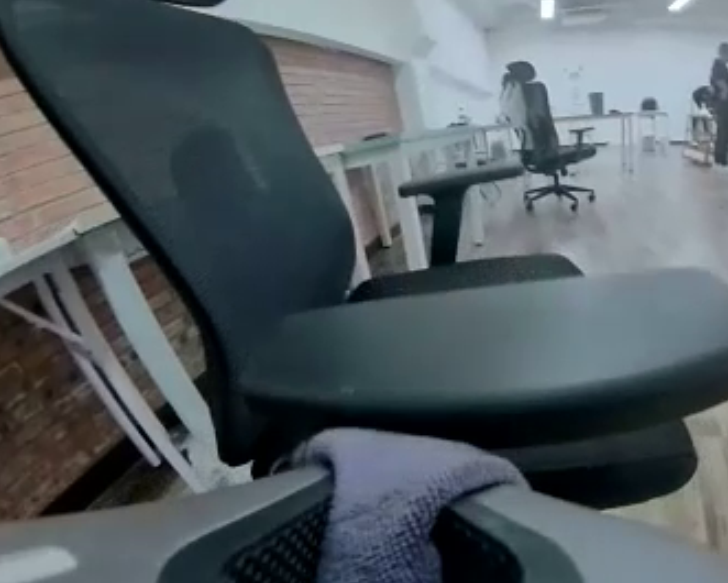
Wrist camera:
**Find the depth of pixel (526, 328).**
Roughly 12.3 cm from the viewpoint.

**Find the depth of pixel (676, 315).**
Roughly 9.9 cm from the viewpoint.

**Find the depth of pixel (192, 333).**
Roughly 119.4 cm from the viewpoint.

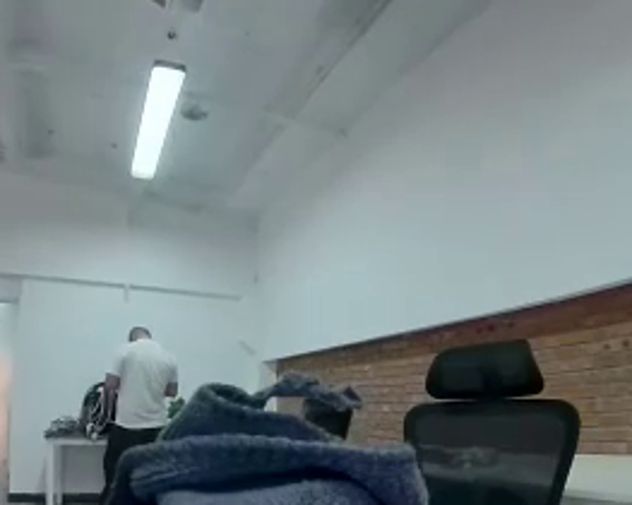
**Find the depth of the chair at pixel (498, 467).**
Roughly 87.9 cm from the viewpoint.

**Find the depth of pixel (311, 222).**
Roughly 322.4 cm from the viewpoint.

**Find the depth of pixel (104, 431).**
Roughly 204.8 cm from the viewpoint.

